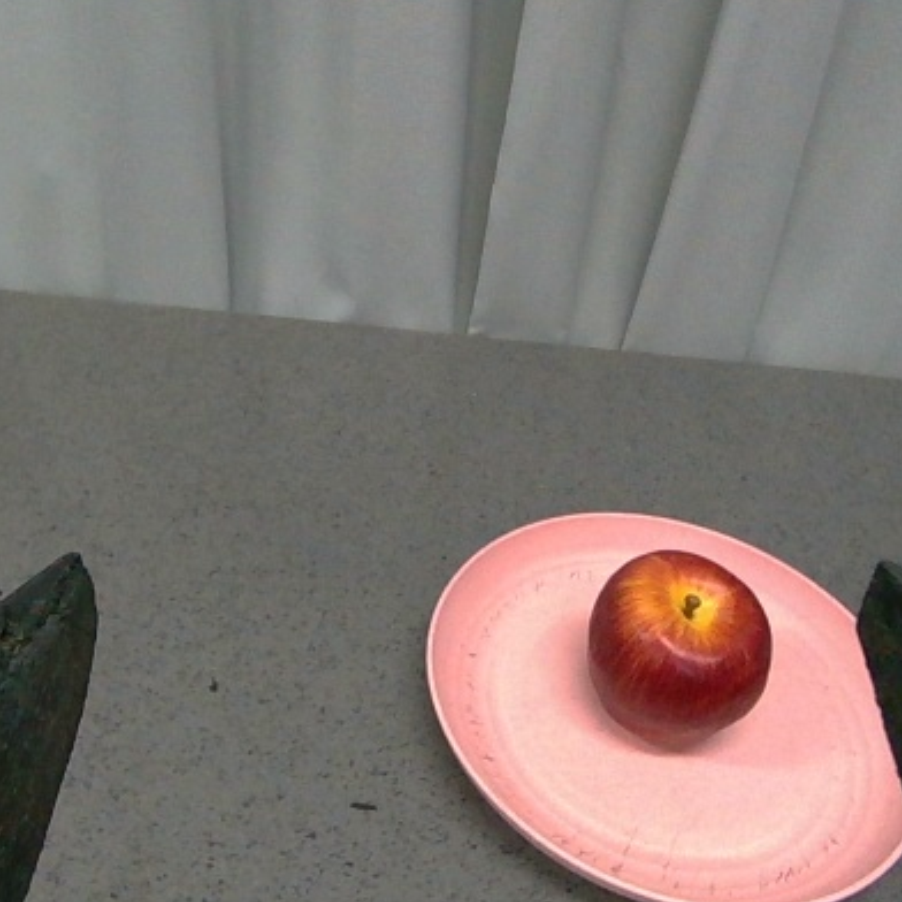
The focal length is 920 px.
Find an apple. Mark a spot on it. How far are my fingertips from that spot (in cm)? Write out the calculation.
Where the fingertips would meet: pixel (478, 588), depth ~ 10.2 cm
Apple: pixel (679, 627), depth ~ 38.7 cm
Ahead = object depth - fingertip depth = 38.7 - 10.2 = 28.5 cm
Right of the fingertips ~ 11.4 cm
Down from the fingertips ~ 6.9 cm
Distance = sqrt(ahead**2 + right**2 + down**2) = sqrt(28.5**2 + 11.4**2 + 6.9**2) = 31.5 cm
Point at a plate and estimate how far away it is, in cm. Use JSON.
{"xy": [771, 820], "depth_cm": 39.2}
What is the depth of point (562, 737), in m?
0.419
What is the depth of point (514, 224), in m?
0.689
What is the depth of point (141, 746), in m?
0.411
